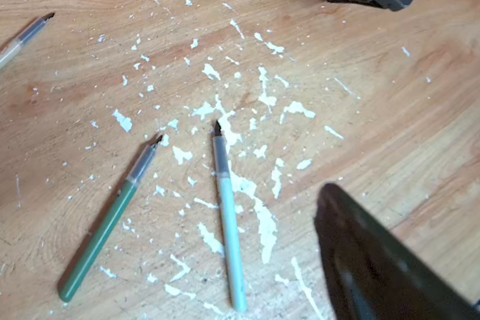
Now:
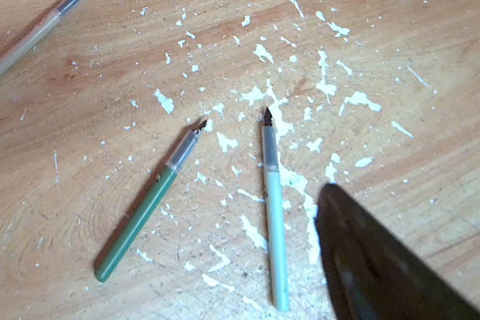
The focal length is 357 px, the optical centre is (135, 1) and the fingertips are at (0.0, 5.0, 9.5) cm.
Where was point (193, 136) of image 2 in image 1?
[151, 150]
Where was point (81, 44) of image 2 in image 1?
[42, 71]
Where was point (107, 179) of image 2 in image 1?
[70, 199]
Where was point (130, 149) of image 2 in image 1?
[91, 168]
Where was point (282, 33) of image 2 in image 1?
[226, 53]
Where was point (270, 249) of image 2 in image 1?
[226, 253]
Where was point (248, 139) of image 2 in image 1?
[201, 151]
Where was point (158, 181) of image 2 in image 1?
[119, 196]
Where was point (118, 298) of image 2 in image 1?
[83, 318]
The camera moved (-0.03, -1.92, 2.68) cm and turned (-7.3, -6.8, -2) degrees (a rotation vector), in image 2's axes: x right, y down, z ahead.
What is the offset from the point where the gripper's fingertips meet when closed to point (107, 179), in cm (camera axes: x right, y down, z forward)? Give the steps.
Match in image 1: (70, 199)
Lens distortion: small
Corrected for the turn = (70, 199) rotated by (7.3, 6.8, 2) degrees = (110, 139)
Shift in y = 139 - 179 = -40 px
Pixels from centre = 139 - 1 = 138 px
Depth = (focal length × move down - pixels from centre × move ahead) / shift = (357 × (-1.92) - 138 × 2.68) / (-40) = (-685.44 - 369.84) / (-40) = -1055.28 / (-40) = 26.4 cm
Right of the camera ≈ -2.1 cm
Down from the camera ≈ 12.4 cm
Offset = (right, down, depth) - fingertips = (-2.1, 12.4, 26.4) - (0.0, 5.0, 9.5) = (-2.1, 7.4, 16.9) cm
Between the fingers? no
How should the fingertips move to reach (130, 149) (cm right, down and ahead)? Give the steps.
Match in image 1: (91, 168)
Lens distortion: small
Corrected for the turn = (91, 168) rotated by (7.3, 6.8, 2) degrees = (130, 113)
Shift in y = 113 - 149 = -36 px
Pixels from centre = 113 - 1 = 112 px
Depth = (focal length × move down - pixels from centre × move ahead) / shift = (357 × (-1.92) - 112 × 2.68) / (-36) = (-685.44 - 300.16) / (-36) = -985.6 / (-36) = 27.4 cm
Right of the camera ≈ -0.4 cm
Down from the camera ≈ 10.6 cm
Offset = (right, down, depth) - fingertips = (-0.4, 10.6, 27.4) - (0.0, 5.0, 9.5) = (-0.4, 5.6, 17.9) cm
Between the fingers? no
